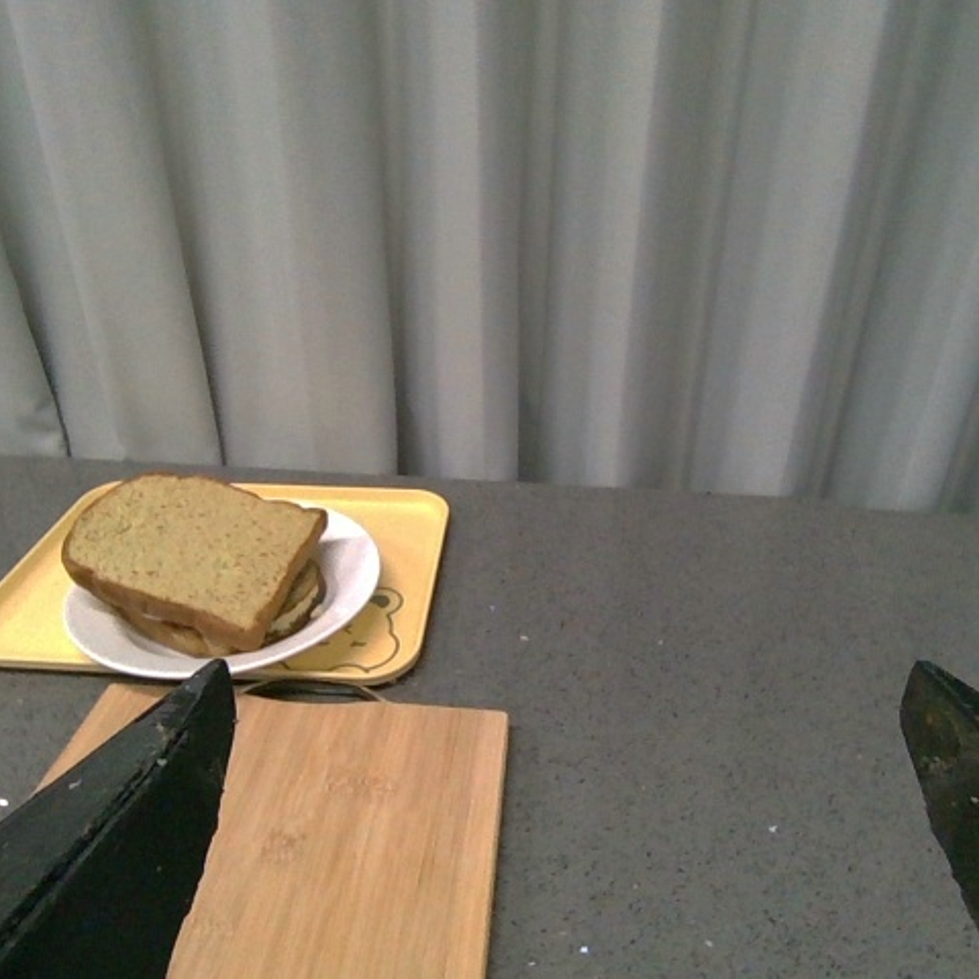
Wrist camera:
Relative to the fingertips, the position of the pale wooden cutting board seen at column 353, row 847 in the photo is lower.
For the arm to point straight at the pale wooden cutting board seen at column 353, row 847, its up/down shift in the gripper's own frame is 26 cm down.
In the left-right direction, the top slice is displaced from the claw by 18 cm to the left.
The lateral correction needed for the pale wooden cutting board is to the left.
